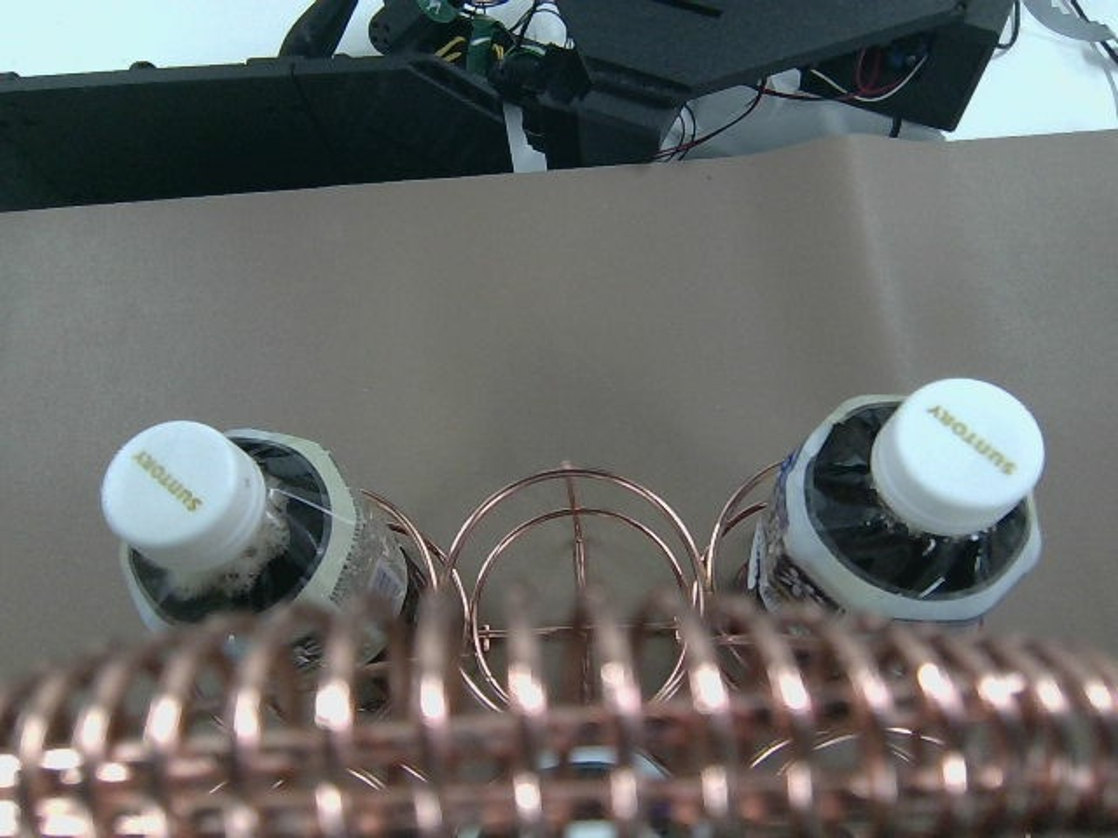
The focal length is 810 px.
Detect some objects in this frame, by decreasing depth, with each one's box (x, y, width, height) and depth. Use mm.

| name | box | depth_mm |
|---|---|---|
| bottle with white cap | [748, 379, 297, 244] | 173 |
| bottle with white cap | [101, 421, 313, 209] | 172 |
| copper wire rack | [0, 466, 1118, 372] | 112 |

